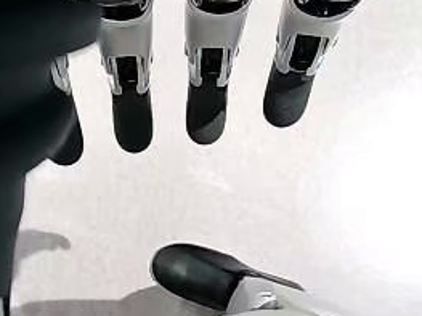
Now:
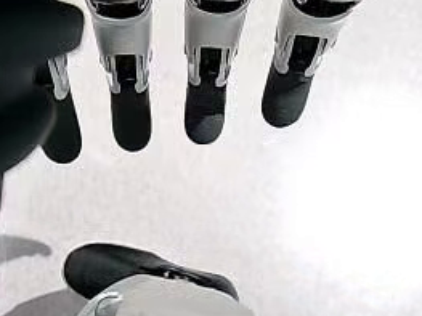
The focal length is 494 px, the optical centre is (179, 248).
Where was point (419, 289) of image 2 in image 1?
out of view
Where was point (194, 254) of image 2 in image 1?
[287, 255]
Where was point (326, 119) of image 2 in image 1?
[410, 120]
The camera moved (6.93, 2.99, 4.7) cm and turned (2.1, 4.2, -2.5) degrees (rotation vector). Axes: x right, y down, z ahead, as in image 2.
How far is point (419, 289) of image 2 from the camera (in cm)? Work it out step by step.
Match in image 1: out of view, so can't triangulate
Depth ~ 57.6 cm
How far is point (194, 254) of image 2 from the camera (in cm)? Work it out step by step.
Match in image 1: (287, 255)
Lens distortion: small
Corrected for the turn = (287, 255) rotated by (-2.1, -4.2, 2.5) degrees = (249, 277)
Parallax in x = 249 - 194 = 55 px
Pixels from centre = 249 - 179 = 70 px
Depth = (focal length * move right - pixels from centre * move ahead) / parallax = (494 * 6.93 - 70 * 4.7) / 55 = (3423.42 - 329) / 55 = 3094.42 / 55 = 56.3 cm
